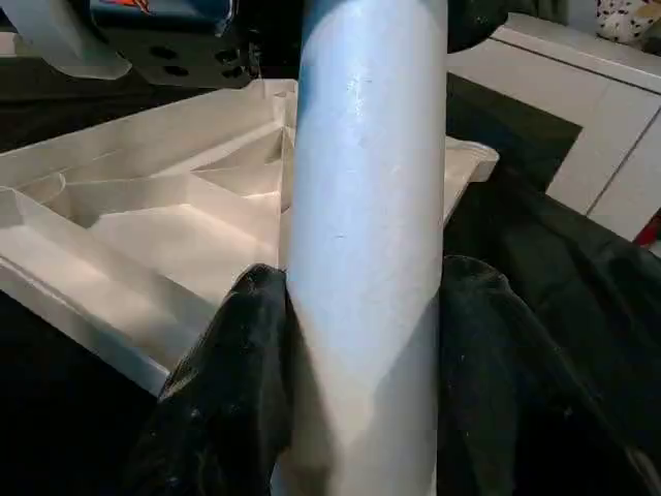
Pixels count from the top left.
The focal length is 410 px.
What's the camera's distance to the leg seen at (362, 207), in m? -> 0.091
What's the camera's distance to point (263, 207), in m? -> 0.355
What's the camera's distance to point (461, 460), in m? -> 0.079
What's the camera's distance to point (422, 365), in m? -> 0.091
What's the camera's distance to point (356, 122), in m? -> 0.093
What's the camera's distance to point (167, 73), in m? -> 0.115
